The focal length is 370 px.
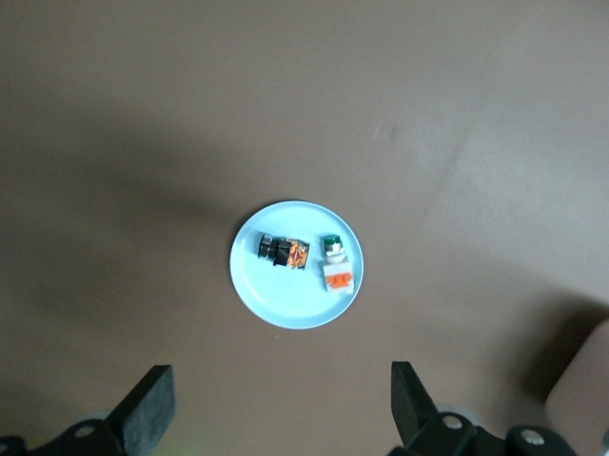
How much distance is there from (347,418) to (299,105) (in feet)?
1.55

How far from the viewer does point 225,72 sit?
0.47 m

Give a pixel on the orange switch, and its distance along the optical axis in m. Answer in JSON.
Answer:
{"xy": [283, 251], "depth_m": 0.492}

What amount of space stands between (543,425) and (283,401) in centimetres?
39.6

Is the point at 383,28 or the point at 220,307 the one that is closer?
the point at 383,28

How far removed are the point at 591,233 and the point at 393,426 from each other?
0.40m

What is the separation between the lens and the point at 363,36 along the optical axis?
45.4 cm

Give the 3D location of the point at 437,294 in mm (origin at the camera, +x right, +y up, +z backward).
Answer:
(183, -88, -521)

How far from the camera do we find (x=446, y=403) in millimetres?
556

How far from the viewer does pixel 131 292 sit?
0.55m

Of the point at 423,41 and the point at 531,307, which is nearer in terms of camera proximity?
the point at 423,41

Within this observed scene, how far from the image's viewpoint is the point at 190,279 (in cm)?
54.0

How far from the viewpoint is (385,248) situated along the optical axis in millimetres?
512

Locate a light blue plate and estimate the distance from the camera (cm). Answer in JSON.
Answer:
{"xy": [286, 303], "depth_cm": 53.6}

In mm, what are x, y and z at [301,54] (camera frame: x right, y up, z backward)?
(-9, 224, -463)

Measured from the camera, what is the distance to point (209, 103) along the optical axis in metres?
0.48

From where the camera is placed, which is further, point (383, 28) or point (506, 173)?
point (506, 173)

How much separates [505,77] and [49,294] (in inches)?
27.99

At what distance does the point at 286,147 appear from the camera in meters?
0.49
